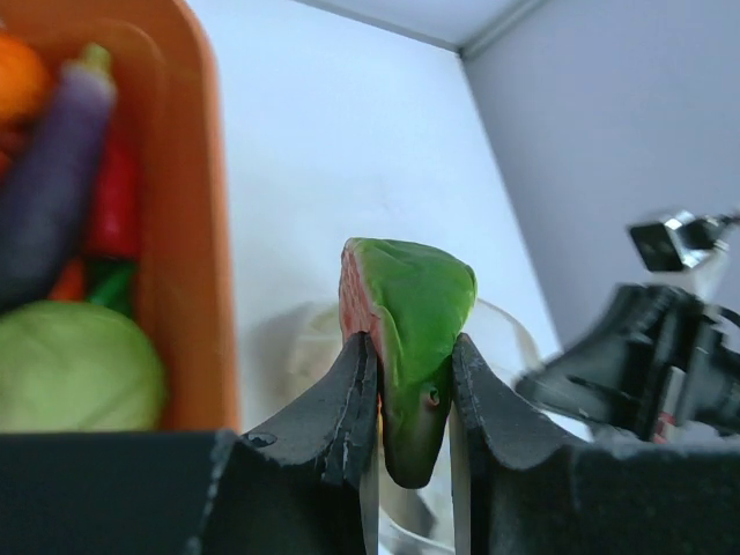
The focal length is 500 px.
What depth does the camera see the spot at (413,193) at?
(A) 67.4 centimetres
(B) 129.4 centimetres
(A) 67.4 centimetres

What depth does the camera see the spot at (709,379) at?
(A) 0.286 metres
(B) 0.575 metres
(A) 0.286 metres

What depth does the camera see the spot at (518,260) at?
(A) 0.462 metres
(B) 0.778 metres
(B) 0.778 metres

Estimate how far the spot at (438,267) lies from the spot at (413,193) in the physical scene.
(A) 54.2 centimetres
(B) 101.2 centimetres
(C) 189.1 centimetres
(A) 54.2 centimetres

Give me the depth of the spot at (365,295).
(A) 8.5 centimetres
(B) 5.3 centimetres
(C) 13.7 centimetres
(C) 13.7 centimetres

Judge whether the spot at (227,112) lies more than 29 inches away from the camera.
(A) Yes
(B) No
(B) No

